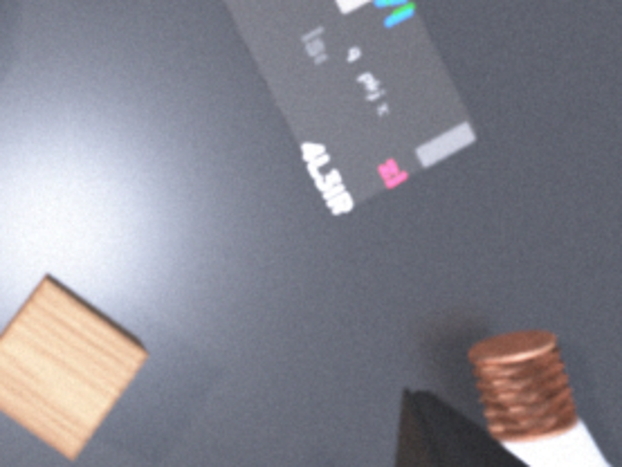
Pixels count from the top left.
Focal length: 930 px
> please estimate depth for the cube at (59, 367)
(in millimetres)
238 millimetres
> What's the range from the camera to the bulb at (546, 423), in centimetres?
27.8 centimetres
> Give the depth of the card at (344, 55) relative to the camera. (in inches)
11.5 inches
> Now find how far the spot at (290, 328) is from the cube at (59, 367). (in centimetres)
7.9 centimetres
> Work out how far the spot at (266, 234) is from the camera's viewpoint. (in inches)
11.3 inches
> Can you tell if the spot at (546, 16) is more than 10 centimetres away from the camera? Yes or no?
yes
